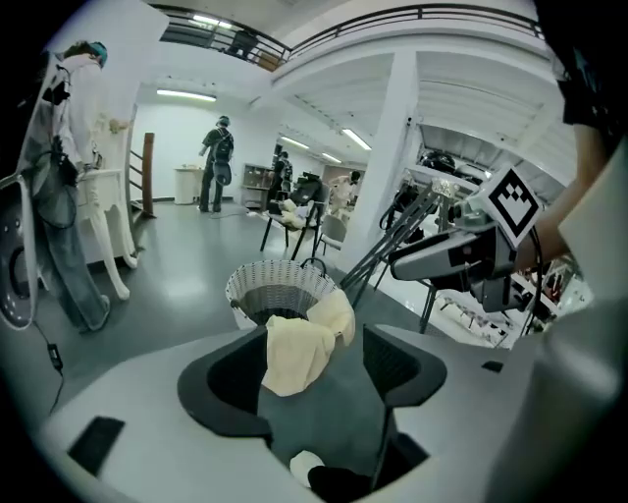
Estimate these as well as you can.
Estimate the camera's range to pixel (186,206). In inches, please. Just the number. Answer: 94.7
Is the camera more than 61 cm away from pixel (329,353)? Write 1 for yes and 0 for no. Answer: 0
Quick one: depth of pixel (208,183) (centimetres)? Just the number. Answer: 227.8
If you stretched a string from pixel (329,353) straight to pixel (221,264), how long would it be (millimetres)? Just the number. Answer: 1167
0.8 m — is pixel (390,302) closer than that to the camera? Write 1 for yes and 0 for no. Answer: 0
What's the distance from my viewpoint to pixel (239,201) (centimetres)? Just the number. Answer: 379.7
